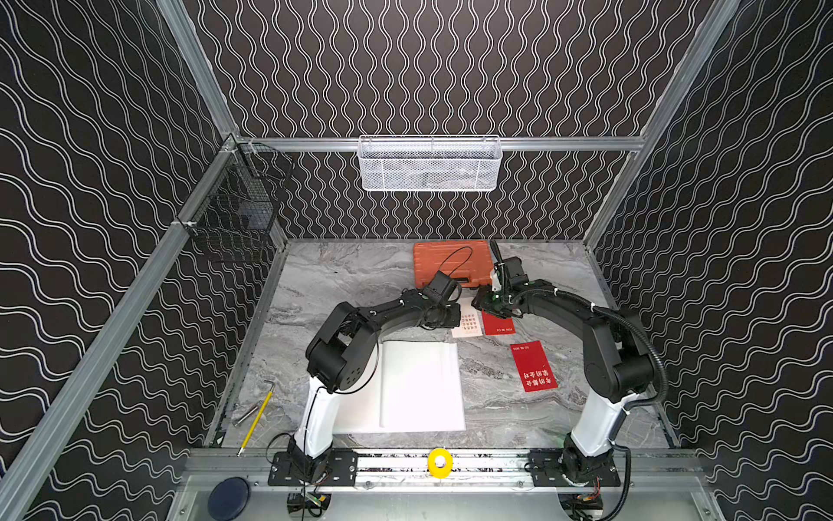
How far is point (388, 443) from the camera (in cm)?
80.0
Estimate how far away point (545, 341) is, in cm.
97.1
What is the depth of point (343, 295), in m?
1.09
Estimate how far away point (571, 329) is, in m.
0.59
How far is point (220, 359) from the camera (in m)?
0.91
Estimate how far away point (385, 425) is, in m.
0.81
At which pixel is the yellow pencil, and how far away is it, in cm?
(246, 443), 79.8 cm
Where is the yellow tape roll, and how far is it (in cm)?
(440, 472), 74.9 cm
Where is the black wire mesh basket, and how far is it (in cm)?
(244, 196), 105.0 cm
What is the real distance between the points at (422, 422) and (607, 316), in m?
0.51
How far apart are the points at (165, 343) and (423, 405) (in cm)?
60.9
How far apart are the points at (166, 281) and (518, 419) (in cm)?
89.3
